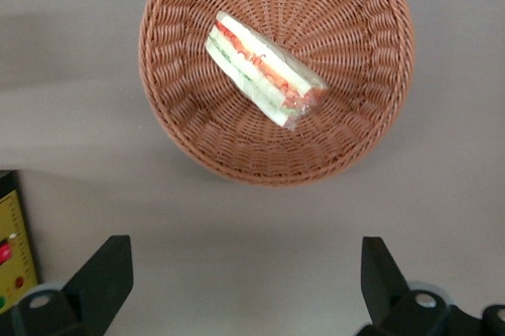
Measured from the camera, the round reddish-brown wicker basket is 16.6 inches away.
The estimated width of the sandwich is 2.2 inches.
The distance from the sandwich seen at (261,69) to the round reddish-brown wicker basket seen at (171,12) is 5.1 inches.
